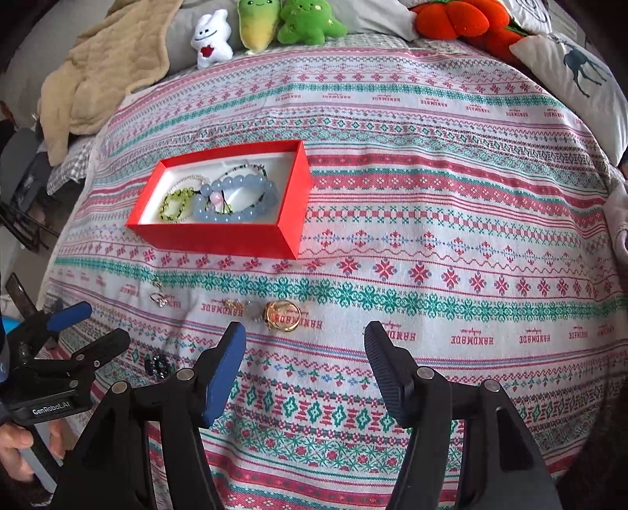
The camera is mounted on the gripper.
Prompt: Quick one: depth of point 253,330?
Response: approx. 19.5 cm

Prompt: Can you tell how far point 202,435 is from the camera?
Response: approx. 15.5 cm

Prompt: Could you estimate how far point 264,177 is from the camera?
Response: approx. 20.8 cm

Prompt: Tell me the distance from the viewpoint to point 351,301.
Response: approx. 18.5 cm

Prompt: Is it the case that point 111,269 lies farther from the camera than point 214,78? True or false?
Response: false

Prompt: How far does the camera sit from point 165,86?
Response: approx. 38.3 cm

